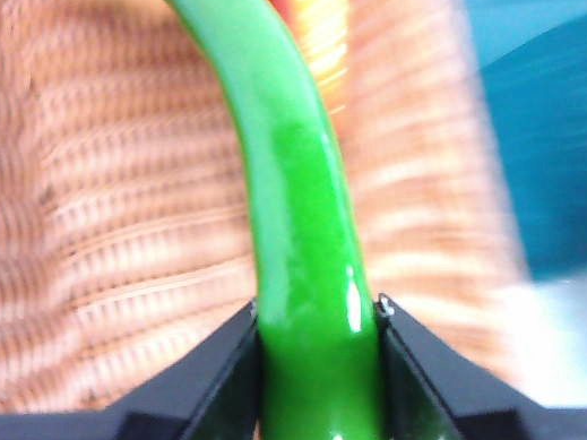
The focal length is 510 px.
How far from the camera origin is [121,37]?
0.23 m

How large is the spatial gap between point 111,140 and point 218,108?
0.159 ft

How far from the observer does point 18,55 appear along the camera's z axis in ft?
0.73

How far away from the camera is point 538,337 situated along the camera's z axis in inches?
10.81

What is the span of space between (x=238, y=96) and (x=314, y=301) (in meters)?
0.05

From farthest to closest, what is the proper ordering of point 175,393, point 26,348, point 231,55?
point 26,348 > point 231,55 > point 175,393

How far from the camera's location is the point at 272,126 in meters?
0.11

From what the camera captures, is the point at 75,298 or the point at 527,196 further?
the point at 527,196

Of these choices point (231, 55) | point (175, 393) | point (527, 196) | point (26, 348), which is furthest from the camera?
point (527, 196)

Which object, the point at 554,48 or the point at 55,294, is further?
the point at 554,48

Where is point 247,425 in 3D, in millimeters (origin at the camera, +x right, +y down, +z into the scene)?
(-9, 41, 104)

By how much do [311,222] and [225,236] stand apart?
0.422 ft

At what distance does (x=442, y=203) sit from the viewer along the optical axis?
20.7cm

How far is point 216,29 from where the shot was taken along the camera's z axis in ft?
0.39

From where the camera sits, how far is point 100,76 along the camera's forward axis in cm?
22.8

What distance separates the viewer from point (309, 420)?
10.3 cm

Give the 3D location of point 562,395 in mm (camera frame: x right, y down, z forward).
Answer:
(148, 96, 278)

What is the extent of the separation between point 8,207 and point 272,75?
0.14 meters

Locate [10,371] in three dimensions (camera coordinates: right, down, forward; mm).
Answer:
(-103, 55, 196)

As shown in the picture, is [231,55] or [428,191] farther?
[428,191]

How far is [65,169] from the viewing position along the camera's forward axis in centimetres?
22.2

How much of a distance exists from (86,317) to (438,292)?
14.5cm

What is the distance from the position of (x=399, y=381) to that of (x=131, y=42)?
7.66 inches
